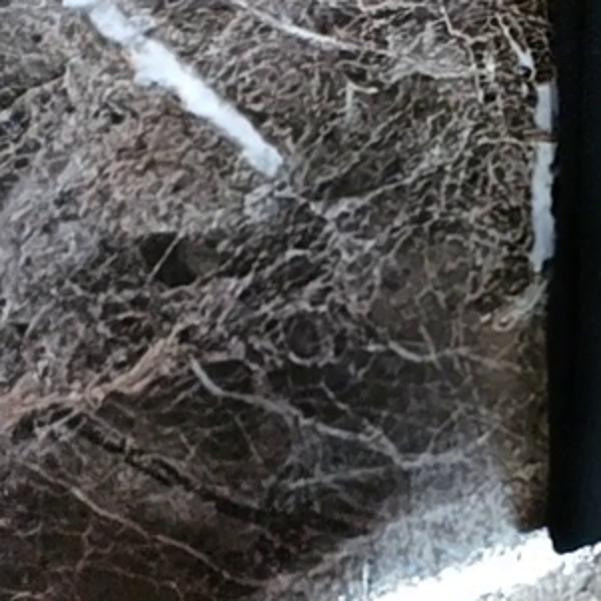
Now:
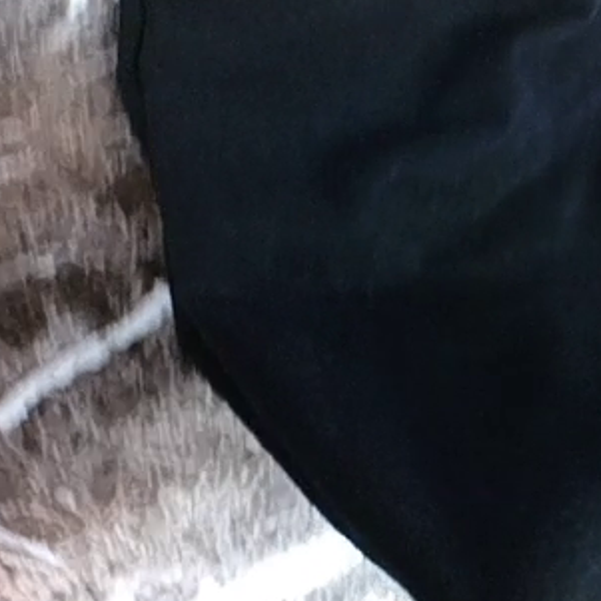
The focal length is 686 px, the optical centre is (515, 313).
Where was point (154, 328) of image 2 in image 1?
out of view
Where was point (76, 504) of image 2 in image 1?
out of view
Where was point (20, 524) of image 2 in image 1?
out of view
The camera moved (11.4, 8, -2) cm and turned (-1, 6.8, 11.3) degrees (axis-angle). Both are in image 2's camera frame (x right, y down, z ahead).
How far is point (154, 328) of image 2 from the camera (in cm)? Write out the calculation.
Match in image 1: out of view, so can't triangulate
Depth by eye ≈ 16.9 cm
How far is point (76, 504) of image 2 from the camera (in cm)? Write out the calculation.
Match in image 1: out of view, so can't triangulate
Depth by eye ≈ 15.0 cm
